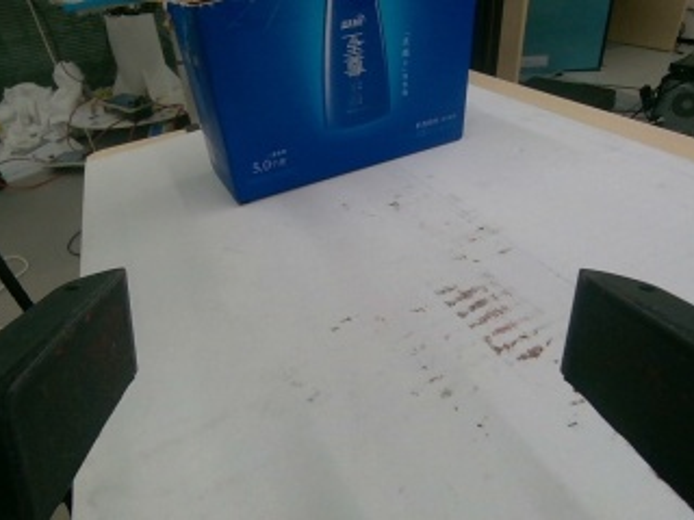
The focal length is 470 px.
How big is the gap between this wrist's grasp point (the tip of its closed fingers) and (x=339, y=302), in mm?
195

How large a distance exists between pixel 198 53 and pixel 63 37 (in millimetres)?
3122

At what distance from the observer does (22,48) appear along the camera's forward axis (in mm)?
2710

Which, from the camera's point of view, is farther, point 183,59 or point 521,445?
point 183,59

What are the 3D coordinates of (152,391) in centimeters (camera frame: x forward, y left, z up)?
(25.6, 10.9, -7.4)

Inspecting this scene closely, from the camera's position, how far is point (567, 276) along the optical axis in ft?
1.027

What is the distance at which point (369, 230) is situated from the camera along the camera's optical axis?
1.229 ft

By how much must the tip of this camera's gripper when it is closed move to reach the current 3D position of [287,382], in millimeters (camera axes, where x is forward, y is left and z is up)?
(143, 31, -61)

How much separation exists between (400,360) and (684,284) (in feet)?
0.592

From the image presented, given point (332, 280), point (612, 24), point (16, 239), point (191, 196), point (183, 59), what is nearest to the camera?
point (332, 280)

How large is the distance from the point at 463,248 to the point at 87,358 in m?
0.302

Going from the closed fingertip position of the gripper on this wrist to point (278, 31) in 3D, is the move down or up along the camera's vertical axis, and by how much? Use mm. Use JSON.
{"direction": "up", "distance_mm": 184}

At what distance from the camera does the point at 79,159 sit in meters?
2.428

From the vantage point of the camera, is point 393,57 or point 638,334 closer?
point 638,334

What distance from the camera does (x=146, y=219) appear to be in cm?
42.0

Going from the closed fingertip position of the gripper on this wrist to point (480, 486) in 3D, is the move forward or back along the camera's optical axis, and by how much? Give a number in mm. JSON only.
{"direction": "forward", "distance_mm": 92}

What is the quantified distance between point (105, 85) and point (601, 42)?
3098 mm

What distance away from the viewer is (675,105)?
5.792ft

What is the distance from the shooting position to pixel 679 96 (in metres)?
1.745

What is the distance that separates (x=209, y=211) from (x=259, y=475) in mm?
271

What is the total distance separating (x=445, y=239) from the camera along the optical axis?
1.172ft

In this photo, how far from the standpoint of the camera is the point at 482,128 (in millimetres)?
526

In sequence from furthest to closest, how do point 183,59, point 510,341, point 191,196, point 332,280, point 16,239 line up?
point 16,239, point 191,196, point 183,59, point 332,280, point 510,341

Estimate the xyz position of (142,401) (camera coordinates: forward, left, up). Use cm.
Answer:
(25.0, 11.3, -7.8)

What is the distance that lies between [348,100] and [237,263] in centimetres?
17.8

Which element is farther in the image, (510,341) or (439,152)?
(439,152)

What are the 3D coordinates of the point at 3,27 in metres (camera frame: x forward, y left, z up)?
(2.620, 2.056, 1.400)
